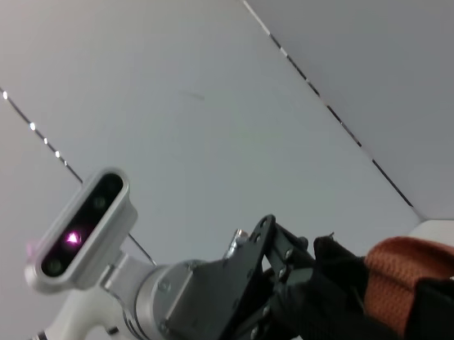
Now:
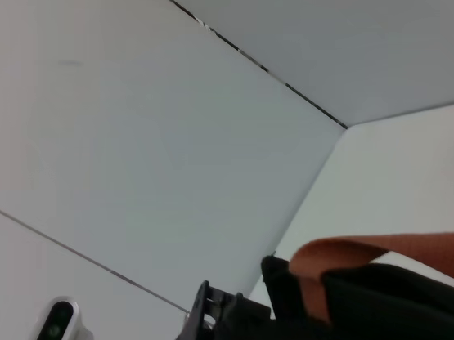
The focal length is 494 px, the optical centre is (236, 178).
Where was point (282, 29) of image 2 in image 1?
[390, 114]
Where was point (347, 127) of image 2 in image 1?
[424, 219]
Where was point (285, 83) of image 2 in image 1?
[376, 164]
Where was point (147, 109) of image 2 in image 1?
[247, 153]
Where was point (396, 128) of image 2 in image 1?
out of view
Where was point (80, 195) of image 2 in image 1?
[169, 209]
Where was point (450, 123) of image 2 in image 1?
out of view
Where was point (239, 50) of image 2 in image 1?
[342, 124]
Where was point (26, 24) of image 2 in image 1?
[172, 57]
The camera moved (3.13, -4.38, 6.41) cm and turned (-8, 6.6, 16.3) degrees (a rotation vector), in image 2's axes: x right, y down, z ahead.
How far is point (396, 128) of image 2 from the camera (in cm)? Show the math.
Same point in image 1: out of view, so can't triangulate
Depth: about 69.3 cm
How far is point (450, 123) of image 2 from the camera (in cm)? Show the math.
Same point in image 1: out of view, so can't triangulate
Depth: about 58.8 cm
